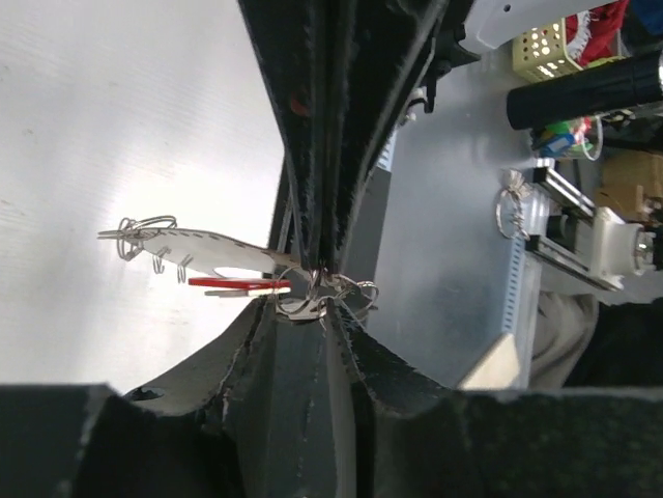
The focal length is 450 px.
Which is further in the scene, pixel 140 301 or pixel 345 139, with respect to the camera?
pixel 140 301

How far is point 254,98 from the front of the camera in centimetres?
42.1

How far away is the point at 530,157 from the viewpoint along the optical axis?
80.7cm

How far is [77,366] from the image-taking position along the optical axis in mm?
317

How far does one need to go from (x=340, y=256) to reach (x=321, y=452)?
0.409 meters

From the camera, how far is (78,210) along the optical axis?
0.318 meters

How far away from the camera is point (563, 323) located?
0.945 metres

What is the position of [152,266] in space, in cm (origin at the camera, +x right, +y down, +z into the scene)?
(-14.3, 1.4, 35.2)

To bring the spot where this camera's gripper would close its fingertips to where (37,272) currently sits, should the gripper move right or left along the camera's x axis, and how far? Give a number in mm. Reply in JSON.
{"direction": "left", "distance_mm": 194}

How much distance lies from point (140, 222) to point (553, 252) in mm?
746

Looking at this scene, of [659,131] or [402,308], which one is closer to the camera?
[402,308]

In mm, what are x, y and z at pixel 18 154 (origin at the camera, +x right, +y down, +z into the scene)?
(-214, -65, 292)

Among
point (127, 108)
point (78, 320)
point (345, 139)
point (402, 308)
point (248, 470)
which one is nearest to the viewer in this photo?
point (248, 470)

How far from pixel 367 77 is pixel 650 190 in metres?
3.876

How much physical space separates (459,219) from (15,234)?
0.545 meters

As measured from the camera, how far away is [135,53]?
1.132ft

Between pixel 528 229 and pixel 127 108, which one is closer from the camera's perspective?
pixel 127 108

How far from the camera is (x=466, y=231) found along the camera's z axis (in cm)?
67.6

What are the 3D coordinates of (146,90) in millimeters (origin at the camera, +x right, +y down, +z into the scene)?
(-148, -127, 352)

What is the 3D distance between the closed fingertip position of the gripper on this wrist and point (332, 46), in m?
0.083

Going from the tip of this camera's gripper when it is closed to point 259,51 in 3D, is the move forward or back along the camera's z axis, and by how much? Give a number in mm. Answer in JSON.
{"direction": "back", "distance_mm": 52}

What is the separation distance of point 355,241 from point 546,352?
61.8 cm

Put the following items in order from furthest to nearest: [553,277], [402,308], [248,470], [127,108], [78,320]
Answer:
1. [553,277]
2. [402,308]
3. [127,108]
4. [78,320]
5. [248,470]

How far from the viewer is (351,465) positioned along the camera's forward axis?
70 mm

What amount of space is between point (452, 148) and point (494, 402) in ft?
2.132

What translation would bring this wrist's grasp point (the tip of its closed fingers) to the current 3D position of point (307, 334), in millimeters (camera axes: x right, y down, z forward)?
(-16, 69, 319)

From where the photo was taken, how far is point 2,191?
286 millimetres
